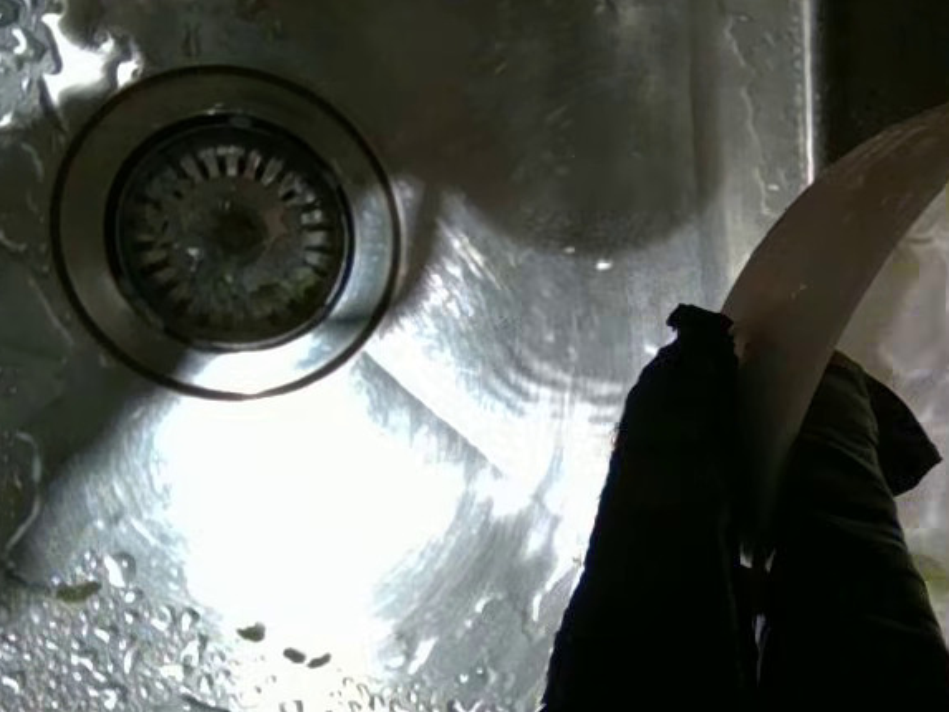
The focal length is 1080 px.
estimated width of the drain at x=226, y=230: 0.116 meters.
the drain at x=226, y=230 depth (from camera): 0.384 meters.
